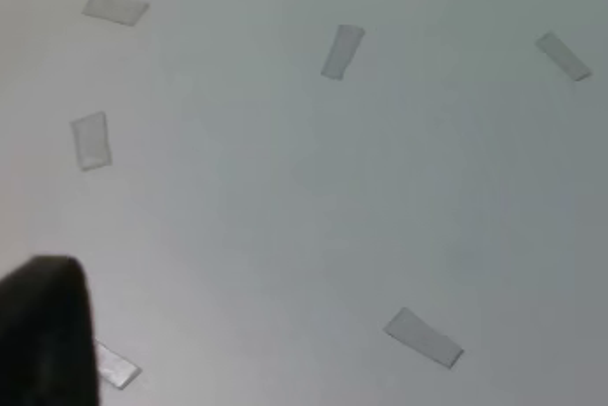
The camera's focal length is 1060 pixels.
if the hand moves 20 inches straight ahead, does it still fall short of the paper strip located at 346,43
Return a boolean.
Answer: False
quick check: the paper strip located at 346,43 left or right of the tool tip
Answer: left
